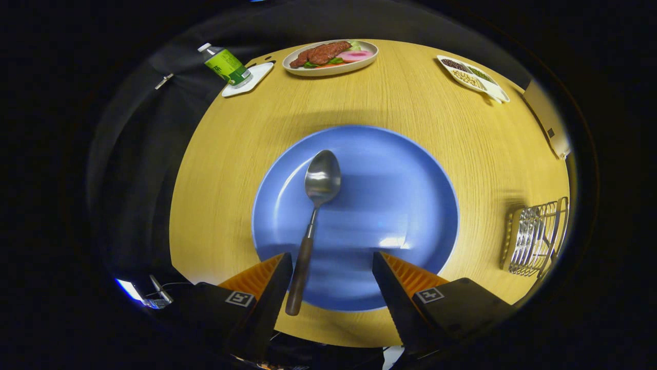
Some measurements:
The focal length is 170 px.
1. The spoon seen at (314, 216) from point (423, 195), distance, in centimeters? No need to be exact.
roughly 11 cm
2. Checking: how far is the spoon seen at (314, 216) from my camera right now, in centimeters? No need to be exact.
Roughly 16 cm from the viewpoint.
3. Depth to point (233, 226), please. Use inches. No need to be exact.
Depth: 8 in.
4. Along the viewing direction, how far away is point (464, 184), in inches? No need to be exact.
I'd estimate 6 in.
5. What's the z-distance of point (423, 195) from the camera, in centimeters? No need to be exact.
Estimated at 14 cm.
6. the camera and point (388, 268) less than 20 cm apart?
yes
